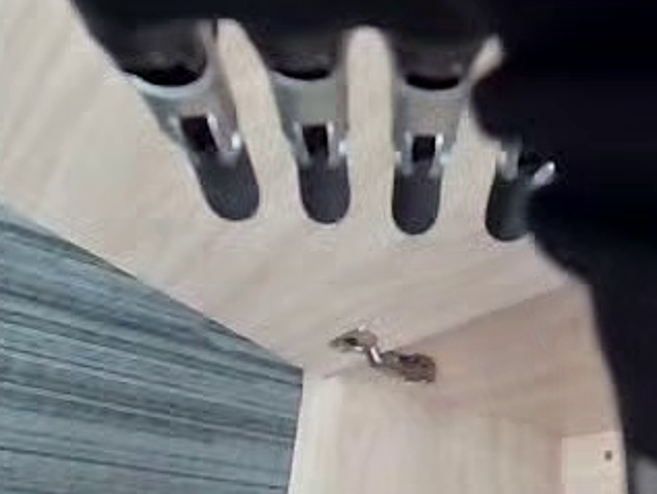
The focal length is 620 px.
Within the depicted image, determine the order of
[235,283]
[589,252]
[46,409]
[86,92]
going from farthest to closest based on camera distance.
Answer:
[46,409], [235,283], [86,92], [589,252]

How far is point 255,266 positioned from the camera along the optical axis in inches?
19.21

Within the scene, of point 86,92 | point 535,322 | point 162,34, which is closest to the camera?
point 162,34

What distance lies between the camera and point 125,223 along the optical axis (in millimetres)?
509

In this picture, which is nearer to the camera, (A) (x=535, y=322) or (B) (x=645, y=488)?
(B) (x=645, y=488)

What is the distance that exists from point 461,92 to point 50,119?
364 mm

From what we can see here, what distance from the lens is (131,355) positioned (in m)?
0.625

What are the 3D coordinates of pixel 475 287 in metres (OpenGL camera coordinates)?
(0.096, -0.026, -0.403)

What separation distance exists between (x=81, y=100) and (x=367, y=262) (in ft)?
0.620

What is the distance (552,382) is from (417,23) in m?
0.536

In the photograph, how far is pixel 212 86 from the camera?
127 mm

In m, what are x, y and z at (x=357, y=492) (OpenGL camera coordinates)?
(0.028, -0.244, -0.604)

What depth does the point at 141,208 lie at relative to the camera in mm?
478

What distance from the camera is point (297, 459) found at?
651mm

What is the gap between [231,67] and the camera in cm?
32.4

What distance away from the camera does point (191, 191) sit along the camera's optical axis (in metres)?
0.433

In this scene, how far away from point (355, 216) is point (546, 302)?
13.5 centimetres

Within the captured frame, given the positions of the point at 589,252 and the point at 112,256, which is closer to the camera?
the point at 589,252

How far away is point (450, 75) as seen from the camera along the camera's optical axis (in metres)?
0.110

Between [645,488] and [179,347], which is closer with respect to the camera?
[645,488]

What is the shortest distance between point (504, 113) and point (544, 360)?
476 millimetres

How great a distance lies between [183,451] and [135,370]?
9.0 centimetres

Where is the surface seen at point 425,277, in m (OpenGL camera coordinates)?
(0.065, -0.019, -0.415)
